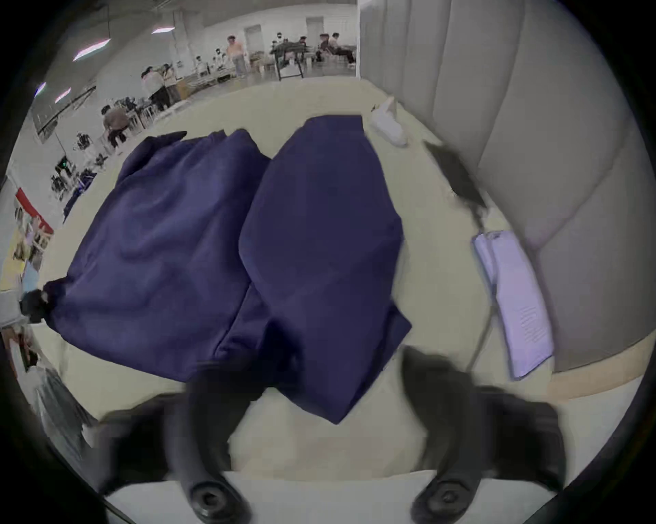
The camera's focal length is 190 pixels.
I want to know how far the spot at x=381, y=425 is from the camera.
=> 10.8 cm
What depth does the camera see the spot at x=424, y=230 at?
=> 18.5 cm
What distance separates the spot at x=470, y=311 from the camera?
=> 14.5 cm
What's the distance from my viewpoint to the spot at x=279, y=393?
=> 12.1 cm
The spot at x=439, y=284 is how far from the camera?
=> 15.8 cm
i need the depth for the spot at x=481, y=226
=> 18.7 cm
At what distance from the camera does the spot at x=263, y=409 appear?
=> 11.4 cm
